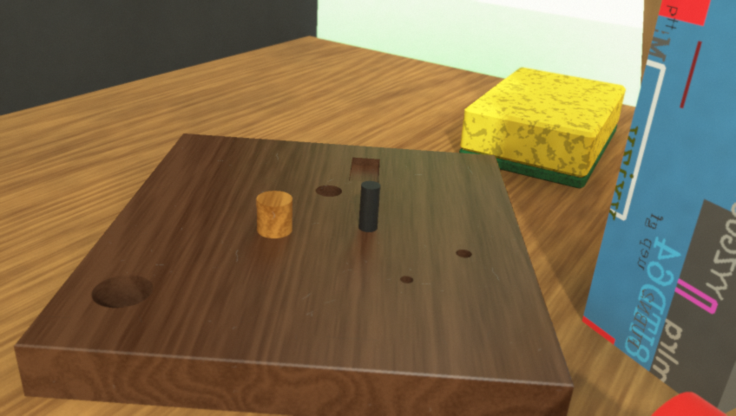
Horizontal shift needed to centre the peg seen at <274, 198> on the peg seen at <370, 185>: 1.4 in
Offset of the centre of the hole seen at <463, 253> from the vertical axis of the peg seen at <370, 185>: 1.5 in
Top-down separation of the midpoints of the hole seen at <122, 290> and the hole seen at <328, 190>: 4.1 in
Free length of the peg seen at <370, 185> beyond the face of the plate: 0.7 in
